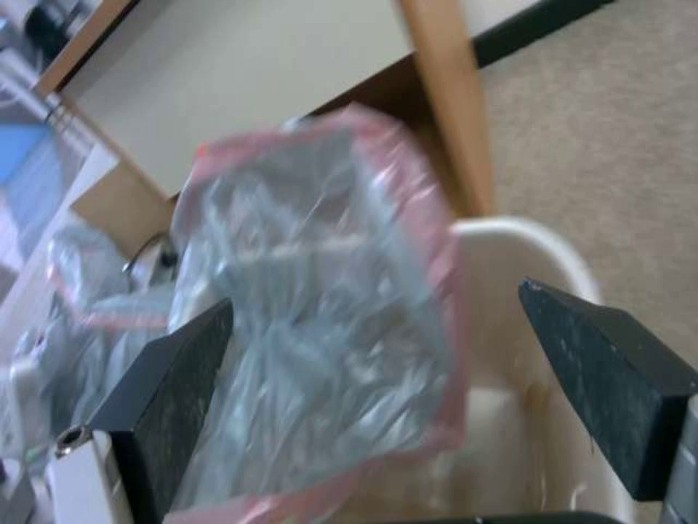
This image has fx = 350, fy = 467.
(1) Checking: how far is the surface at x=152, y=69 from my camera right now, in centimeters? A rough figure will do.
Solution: 37 centimeters
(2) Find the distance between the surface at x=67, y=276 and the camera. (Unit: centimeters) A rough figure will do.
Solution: 92 centimeters
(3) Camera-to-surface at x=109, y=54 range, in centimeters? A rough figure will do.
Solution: 35 centimeters
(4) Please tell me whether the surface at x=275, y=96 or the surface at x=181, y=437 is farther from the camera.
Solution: the surface at x=275, y=96
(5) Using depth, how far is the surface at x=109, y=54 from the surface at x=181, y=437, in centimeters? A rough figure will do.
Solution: 38 centimeters
